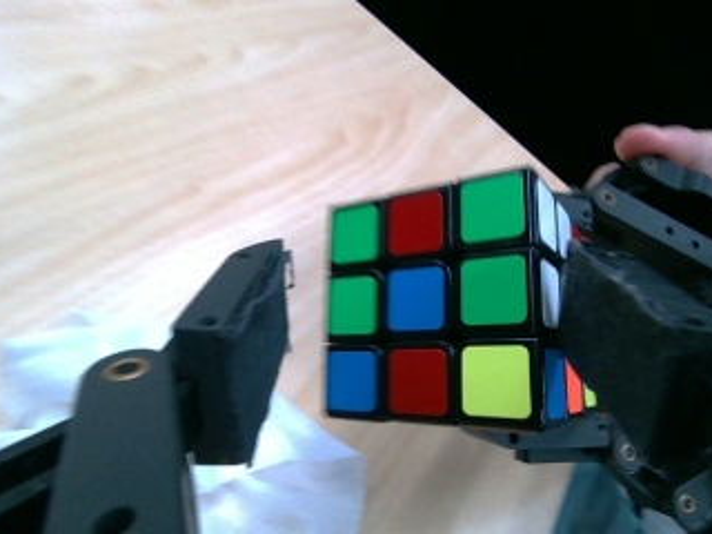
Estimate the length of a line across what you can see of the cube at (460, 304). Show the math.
Physical size ≈ 5.6 cm
Opposite edges: (460, 183), (460, 423)
Apparent size = 423 - 183 = 240 px
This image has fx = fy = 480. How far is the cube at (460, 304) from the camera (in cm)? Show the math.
Distance from the camera = focal length × physical size / apparent size = 480 × 5.6 / 240 = 11.2 cm
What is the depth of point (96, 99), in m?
0.27
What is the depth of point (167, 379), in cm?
6.6
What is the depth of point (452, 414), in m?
0.11
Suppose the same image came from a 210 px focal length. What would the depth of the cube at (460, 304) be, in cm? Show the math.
Distance from the camera = focal length × physical size / apparent size = 210 × 5.6 / 240 = 4.9 cm
